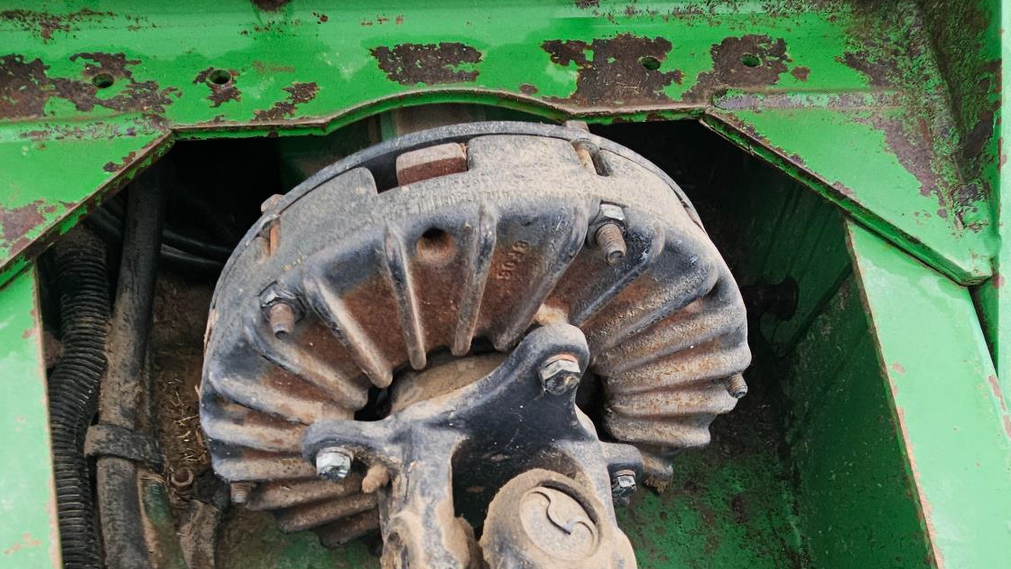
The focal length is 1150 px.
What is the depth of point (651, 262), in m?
0.492
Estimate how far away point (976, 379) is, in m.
0.591
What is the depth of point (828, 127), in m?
0.614
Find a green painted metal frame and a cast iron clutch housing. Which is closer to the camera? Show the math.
Green painted metal frame: pixel (353, 50), depth ~ 58.6 cm
Cast iron clutch housing: pixel (461, 295), depth ~ 47.9 cm
Comparison: 47.9 < 58.6
Closer: cast iron clutch housing
